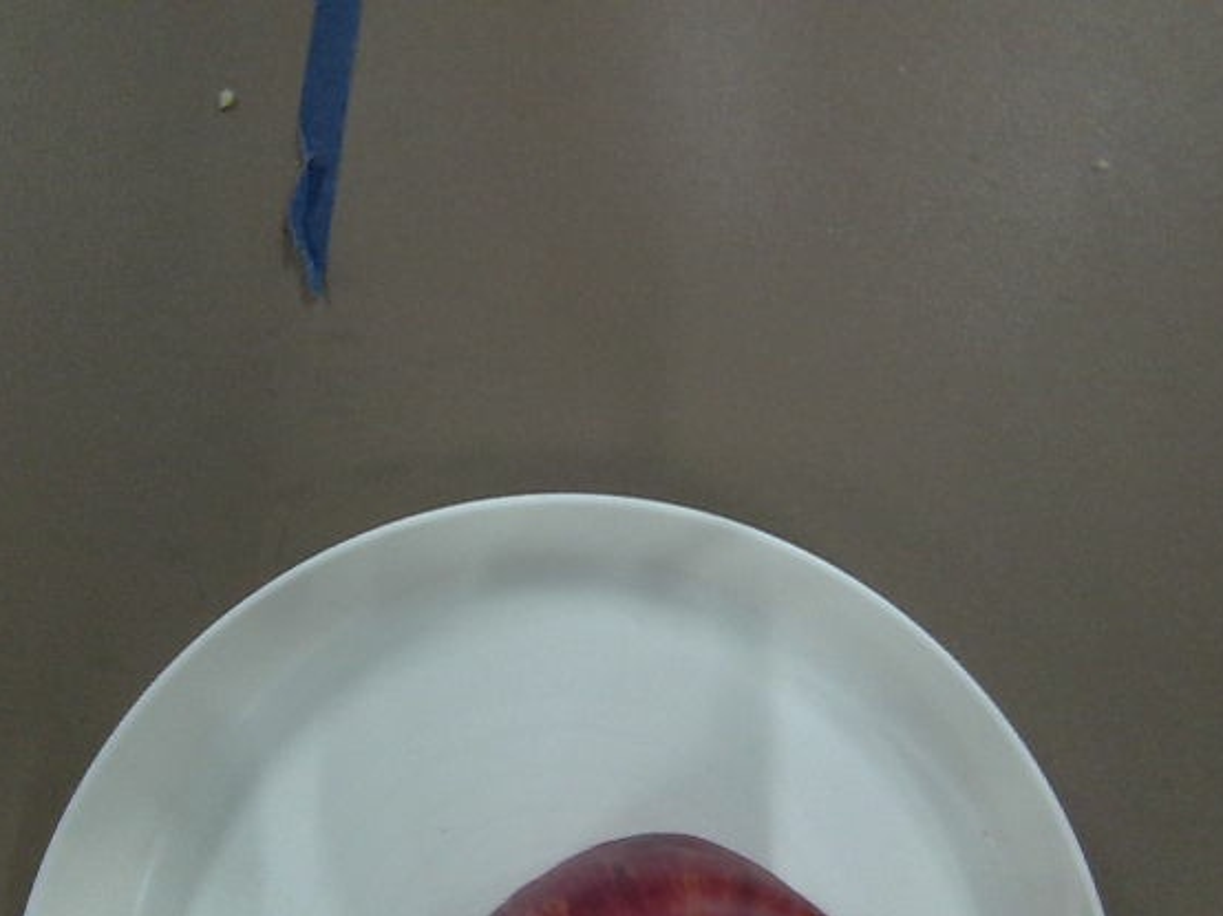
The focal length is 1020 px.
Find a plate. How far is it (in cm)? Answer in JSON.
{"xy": [314, 773], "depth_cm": 19.0}
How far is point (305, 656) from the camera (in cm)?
18.7
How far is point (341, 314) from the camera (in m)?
0.207
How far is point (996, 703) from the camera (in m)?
0.200
